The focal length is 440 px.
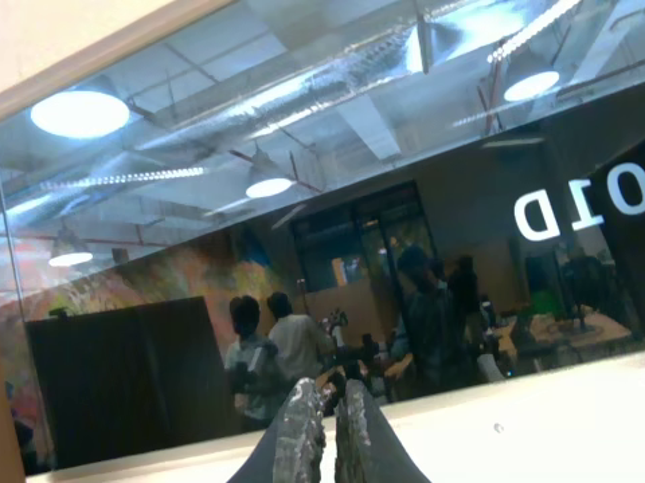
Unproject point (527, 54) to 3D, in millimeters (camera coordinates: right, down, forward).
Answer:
(383, -350, 797)

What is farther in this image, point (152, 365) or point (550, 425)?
point (152, 365)

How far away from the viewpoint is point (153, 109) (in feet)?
3.48

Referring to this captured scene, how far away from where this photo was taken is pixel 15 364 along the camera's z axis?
1.08m

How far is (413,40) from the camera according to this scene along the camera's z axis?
0.89 metres

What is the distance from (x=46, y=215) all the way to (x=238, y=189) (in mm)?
589

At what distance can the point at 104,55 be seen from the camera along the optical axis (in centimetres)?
93.0

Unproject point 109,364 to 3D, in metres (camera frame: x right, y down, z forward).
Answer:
(-0.525, 0.304, 1.085)

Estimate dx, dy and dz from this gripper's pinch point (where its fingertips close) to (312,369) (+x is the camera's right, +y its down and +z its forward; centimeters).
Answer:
(-2.2, 22.6, 79.4)

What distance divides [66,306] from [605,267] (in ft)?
4.01

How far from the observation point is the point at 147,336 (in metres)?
1.05

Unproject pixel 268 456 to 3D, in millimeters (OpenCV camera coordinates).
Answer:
(-8, 31, 62)

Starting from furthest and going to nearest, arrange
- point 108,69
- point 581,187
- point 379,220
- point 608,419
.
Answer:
point 108,69, point 379,220, point 581,187, point 608,419

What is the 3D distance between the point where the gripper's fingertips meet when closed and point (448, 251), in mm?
755

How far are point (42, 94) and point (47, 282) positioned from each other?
0.48 m

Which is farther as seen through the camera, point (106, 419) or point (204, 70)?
point (106, 419)

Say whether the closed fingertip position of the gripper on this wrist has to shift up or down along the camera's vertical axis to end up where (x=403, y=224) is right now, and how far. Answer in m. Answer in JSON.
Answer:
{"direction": "up", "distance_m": 0.067}

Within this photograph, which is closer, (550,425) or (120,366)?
(550,425)

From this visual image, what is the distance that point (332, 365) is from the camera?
0.88 metres

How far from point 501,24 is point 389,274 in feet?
1.73

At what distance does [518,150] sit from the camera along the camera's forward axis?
2.562 feet

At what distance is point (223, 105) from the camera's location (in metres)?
1.04

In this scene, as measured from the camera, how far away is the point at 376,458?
0.06 m

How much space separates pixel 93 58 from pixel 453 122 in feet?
2.52

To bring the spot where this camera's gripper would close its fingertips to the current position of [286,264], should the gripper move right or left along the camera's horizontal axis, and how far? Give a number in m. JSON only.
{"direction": "left", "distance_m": 0.077}

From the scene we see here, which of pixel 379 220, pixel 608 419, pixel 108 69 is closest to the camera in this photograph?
pixel 608 419

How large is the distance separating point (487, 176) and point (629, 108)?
0.26 metres
